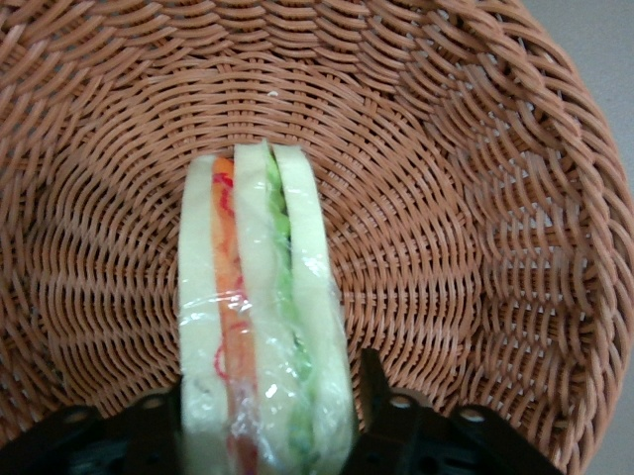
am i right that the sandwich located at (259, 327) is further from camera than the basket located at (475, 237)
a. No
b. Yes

a

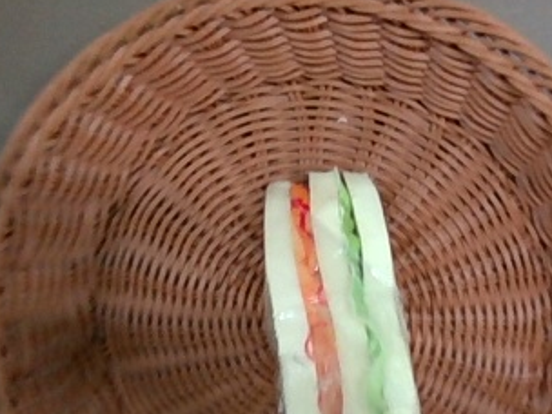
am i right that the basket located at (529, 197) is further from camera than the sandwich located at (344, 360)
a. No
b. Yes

b

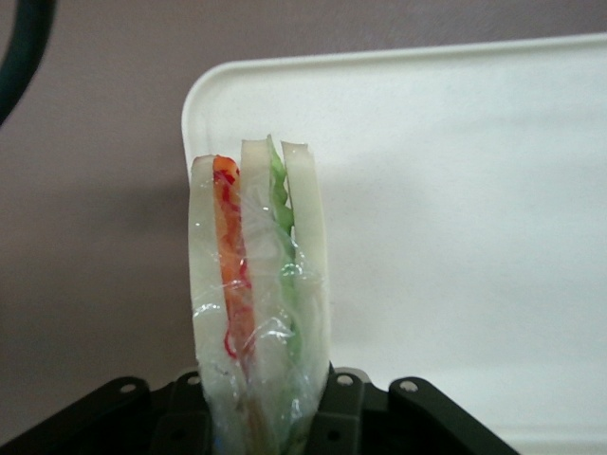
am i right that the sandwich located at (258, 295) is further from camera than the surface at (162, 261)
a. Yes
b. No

b

